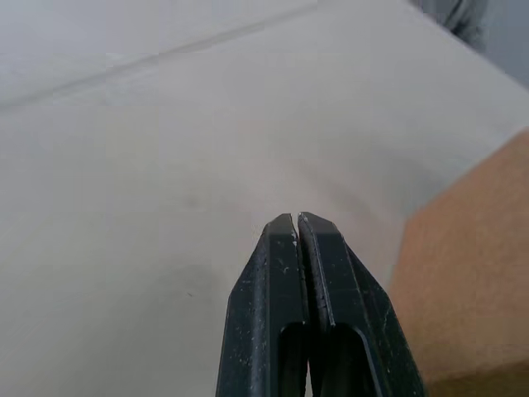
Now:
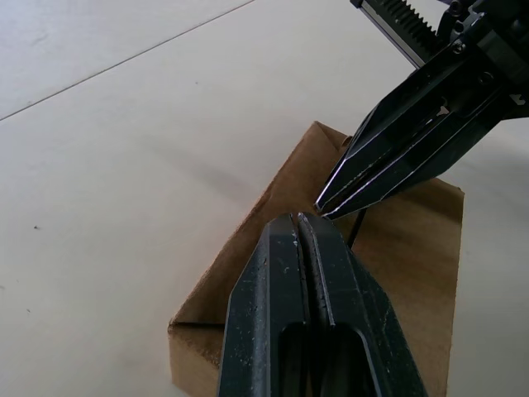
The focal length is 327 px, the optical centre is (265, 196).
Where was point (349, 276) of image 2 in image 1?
on the gripper
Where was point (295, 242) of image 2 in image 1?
on the gripper
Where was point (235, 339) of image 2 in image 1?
on the gripper
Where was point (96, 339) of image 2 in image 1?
hidden
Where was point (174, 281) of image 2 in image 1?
hidden
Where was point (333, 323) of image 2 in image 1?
on the gripper
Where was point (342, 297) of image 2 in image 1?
on the gripper
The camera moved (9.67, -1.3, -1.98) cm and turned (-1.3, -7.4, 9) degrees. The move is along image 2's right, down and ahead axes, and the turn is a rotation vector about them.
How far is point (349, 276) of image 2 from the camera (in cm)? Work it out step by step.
Match in image 1: it moves with the camera, so can't triangulate
Depth ≈ 6.4 cm
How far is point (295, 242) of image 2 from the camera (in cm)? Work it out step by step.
Match in image 1: it moves with the camera, so can't triangulate
Depth ≈ 7.4 cm
